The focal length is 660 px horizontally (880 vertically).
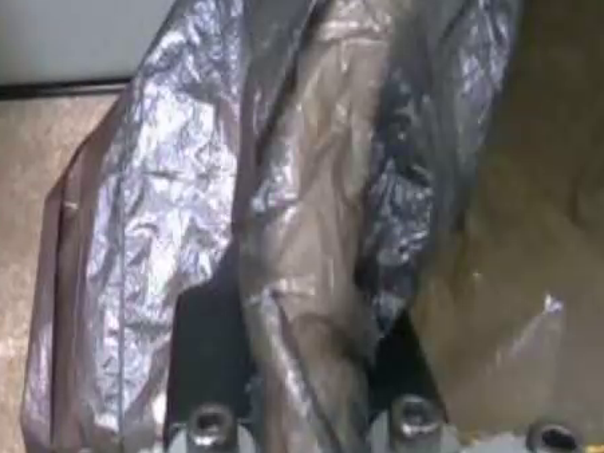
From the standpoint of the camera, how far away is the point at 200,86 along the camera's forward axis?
0.142 metres

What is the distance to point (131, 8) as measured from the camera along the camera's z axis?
684 mm

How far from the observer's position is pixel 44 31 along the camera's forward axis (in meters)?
0.684

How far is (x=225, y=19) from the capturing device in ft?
0.475

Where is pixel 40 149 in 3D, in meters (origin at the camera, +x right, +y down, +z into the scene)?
(-0.284, -0.063, 0.683)

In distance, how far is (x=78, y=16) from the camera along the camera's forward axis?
0.682 m

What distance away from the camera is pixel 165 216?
0.451ft

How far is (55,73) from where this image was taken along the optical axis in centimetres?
71.7

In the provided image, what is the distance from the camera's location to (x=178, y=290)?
0.439ft

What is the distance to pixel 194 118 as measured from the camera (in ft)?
0.461

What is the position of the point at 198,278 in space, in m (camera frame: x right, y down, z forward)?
(-0.022, 0.008, 0.133)
